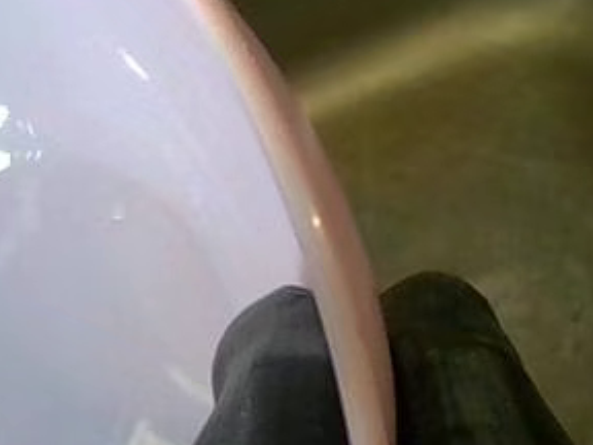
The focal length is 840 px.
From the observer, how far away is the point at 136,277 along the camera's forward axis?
4.48 inches

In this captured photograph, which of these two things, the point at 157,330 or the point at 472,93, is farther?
the point at 472,93

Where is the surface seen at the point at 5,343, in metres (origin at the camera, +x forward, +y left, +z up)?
(0.124, 0.044, -0.018)

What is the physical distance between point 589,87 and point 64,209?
257mm

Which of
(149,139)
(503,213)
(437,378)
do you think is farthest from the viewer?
(503,213)

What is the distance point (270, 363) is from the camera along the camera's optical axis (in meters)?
0.069

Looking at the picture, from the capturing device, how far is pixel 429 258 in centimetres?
31.4

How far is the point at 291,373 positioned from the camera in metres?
0.068

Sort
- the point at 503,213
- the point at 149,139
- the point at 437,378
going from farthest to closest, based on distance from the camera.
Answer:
the point at 503,213, the point at 149,139, the point at 437,378

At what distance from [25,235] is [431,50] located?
25.4 cm

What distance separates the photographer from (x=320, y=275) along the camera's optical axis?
2.69 inches

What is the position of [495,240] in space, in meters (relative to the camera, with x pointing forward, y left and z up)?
(0.309, -0.074, -0.007)

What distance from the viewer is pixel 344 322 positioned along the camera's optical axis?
66 millimetres

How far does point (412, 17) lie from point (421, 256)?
9.8cm

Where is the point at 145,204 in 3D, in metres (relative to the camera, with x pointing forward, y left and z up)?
(0.112, 0.020, 0.002)

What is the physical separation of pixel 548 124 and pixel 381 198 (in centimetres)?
7.1

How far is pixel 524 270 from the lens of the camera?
0.975 feet

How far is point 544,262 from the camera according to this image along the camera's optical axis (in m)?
0.297

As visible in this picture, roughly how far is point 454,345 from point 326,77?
0.947ft

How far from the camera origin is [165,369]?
114 mm

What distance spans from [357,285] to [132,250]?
0.053 meters

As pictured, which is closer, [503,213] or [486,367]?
[486,367]

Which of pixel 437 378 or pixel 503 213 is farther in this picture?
pixel 503 213
